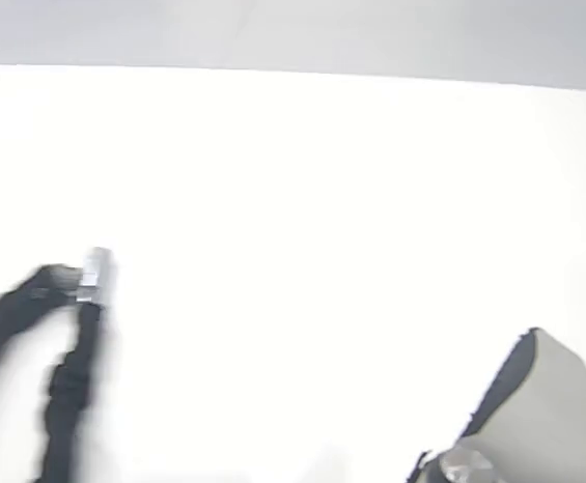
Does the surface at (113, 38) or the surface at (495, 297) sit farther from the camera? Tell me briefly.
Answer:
Farther: the surface at (113, 38)
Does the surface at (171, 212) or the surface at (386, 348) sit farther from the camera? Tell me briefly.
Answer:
Farther: the surface at (171, 212)
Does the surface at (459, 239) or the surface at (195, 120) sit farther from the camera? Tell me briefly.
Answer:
Farther: the surface at (195, 120)
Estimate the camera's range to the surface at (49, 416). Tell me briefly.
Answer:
Maybe 257 mm.
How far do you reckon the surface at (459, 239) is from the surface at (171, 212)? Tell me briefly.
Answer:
204 mm
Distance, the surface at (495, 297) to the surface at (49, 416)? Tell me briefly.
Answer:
Somewhere around 280 mm.
